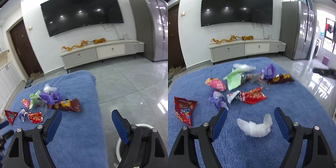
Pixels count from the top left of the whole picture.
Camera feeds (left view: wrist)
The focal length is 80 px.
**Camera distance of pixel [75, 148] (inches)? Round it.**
6 in

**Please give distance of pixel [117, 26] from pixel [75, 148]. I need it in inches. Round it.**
78 in

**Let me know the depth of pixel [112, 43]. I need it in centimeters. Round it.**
127 cm

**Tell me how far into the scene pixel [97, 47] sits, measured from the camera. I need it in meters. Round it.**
1.30 m

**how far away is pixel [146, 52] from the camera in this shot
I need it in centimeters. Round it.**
130 cm

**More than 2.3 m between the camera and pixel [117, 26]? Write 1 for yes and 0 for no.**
0

